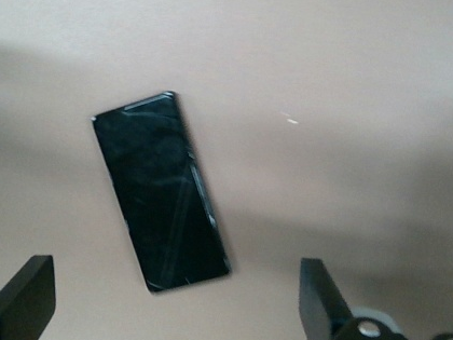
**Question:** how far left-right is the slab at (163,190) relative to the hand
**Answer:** 0.025 m left

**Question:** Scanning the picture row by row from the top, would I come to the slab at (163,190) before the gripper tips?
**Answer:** yes

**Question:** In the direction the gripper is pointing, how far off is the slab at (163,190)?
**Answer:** 0.179 m

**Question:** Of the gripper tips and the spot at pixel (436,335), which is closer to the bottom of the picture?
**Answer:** the spot at pixel (436,335)

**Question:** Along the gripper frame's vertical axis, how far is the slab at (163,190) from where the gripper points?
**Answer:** 0.022 m down

